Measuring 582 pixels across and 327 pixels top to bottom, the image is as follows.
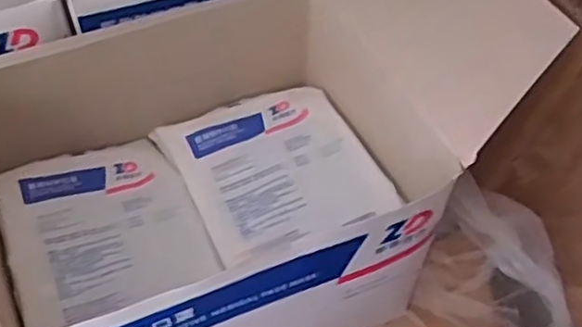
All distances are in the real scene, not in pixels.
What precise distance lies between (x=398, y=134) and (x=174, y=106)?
183 millimetres

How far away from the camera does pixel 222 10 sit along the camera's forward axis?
1.687 feet

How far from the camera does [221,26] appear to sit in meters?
0.518

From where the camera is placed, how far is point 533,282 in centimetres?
54.9

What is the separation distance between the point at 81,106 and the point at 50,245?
11.6cm

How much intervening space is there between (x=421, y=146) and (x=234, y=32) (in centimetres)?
18.2

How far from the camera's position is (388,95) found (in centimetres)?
44.7

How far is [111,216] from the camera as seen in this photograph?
461 millimetres

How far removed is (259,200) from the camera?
0.476 metres

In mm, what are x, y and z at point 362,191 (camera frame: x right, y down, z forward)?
(49, 20, 475)

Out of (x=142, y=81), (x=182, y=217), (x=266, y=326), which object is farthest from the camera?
(x=142, y=81)

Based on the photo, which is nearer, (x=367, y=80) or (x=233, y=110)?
(x=367, y=80)

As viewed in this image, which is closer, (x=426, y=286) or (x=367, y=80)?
(x=367, y=80)

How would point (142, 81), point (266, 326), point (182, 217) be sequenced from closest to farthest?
point (266, 326) < point (182, 217) < point (142, 81)

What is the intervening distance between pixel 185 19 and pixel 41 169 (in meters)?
0.155

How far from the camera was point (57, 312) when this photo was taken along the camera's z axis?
1.339ft

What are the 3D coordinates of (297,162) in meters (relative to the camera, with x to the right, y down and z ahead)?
(0.004, -0.001, 0.494)

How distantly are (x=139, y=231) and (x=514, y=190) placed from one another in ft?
1.260

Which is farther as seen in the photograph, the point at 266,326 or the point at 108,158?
the point at 108,158

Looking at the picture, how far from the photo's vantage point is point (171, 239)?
45.4cm

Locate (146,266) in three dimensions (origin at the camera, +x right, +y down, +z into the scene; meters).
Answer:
(-0.096, 0.068, 0.440)

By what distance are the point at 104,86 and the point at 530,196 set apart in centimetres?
41.0

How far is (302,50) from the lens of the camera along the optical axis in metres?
0.535
